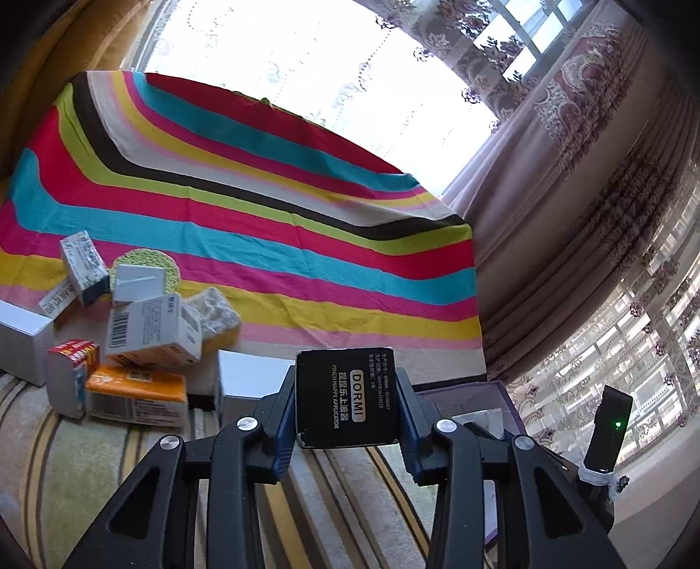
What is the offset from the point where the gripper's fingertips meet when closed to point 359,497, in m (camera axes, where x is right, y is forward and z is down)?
(0.010, 0.012, 0.092)

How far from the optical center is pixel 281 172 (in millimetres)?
572

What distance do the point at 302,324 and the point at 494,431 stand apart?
0.241 meters

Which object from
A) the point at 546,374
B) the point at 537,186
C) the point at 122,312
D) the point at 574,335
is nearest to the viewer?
the point at 122,312

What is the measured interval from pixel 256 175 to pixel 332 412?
0.554 meters

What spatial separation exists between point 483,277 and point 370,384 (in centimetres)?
90.7

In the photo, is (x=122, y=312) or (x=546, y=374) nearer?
(x=122, y=312)

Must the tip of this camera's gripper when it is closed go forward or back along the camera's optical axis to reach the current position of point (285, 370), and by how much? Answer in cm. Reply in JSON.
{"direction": "forward", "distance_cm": 7.7}

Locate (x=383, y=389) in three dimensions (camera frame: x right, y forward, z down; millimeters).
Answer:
(14, 93, 31)

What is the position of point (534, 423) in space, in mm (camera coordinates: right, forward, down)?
(836, 888, 529)

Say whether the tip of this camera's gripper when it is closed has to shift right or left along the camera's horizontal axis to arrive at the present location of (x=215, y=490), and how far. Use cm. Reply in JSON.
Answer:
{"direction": "left", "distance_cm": 3.1}

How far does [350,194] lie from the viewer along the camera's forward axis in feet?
2.150

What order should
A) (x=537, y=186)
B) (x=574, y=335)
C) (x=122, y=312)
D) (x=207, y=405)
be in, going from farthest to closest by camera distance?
(x=574, y=335) → (x=537, y=186) → (x=207, y=405) → (x=122, y=312)

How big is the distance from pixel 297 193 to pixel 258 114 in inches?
8.91

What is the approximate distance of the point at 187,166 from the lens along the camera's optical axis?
0.397 metres

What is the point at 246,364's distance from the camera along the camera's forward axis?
0.637ft

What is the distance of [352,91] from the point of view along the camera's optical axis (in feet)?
1.755

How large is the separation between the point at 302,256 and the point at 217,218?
142 millimetres

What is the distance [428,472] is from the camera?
6.2cm

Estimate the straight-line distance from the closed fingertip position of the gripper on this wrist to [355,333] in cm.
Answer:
21.8

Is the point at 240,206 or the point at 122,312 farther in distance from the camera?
the point at 240,206

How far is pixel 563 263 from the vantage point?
812 mm

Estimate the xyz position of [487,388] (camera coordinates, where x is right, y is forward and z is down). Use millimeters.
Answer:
(289, 476, 173)

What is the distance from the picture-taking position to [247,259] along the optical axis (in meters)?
0.329

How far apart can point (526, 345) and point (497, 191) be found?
2.213 feet

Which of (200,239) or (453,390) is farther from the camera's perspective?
(453,390)

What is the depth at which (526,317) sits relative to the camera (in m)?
0.912
